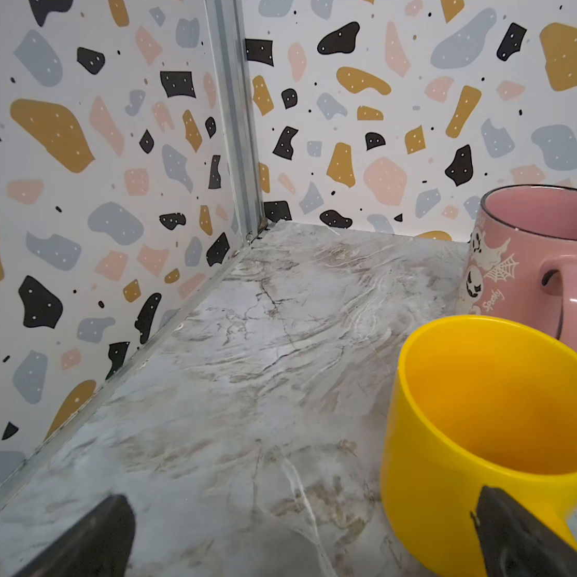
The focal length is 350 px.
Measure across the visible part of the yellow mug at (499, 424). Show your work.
Actual size ≈ 11.4 cm
Edge pixels: (436, 573), (539, 331)
Size in the image = √((539 - 436)² + (573 - 331)²) = 263 px
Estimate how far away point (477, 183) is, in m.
0.439
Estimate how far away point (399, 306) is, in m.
0.349
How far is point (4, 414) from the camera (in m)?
0.270
